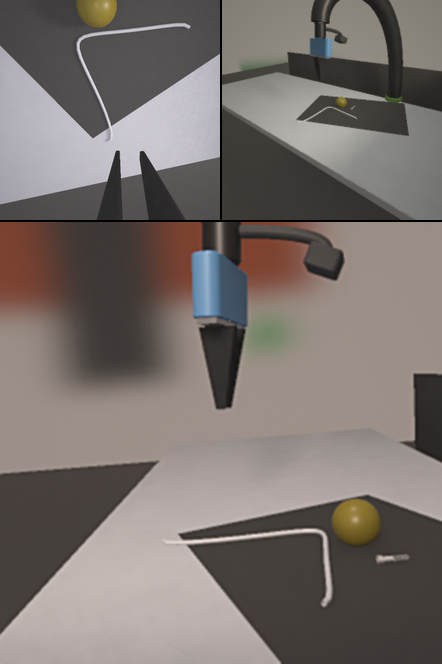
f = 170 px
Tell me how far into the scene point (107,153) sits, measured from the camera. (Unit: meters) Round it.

approx. 0.40 m

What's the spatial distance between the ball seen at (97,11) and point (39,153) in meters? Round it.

approx. 0.32 m

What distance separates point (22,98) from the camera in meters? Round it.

approx. 0.34 m

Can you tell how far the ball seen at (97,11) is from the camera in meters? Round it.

approx. 0.23 m

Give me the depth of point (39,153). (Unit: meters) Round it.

approx. 0.40 m

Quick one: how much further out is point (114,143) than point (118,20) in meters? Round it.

approx. 0.11 m

